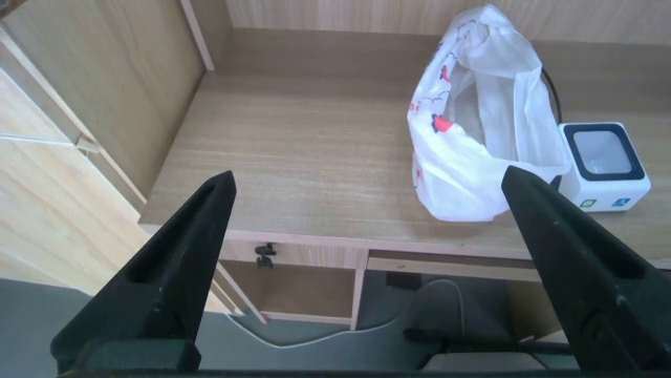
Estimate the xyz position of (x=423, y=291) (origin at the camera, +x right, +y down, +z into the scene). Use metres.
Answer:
(0.269, 0.296, 1.045)

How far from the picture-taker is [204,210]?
0.10 meters

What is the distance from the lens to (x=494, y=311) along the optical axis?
3.313ft

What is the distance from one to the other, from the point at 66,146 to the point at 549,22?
78.5 centimetres

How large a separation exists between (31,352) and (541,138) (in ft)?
4.48

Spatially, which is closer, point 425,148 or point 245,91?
point 425,148

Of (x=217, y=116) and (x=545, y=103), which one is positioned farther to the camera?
(x=217, y=116)

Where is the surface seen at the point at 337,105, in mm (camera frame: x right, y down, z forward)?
(4, -141, 550)

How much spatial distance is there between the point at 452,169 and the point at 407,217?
9.1 cm

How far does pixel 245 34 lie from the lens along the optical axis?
0.66m

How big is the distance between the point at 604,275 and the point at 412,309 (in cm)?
100.6

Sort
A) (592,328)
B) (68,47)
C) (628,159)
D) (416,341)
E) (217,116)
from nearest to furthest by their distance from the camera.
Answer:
1. (592,328)
2. (68,47)
3. (628,159)
4. (217,116)
5. (416,341)

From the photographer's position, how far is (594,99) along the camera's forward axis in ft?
1.88

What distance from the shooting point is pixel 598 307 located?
0.264 feet

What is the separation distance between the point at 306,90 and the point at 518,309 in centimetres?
85.4

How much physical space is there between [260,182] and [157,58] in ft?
0.74

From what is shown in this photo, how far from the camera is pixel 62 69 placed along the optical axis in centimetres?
33.4

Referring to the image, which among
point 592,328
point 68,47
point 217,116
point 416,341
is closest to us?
point 592,328

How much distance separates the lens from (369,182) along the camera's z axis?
1.533ft

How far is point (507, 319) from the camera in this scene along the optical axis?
99.7 cm

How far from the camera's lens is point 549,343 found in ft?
3.09

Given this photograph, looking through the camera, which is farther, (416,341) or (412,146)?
(416,341)

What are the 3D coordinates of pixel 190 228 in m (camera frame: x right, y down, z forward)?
(-0.041, 0.010, 0.098)
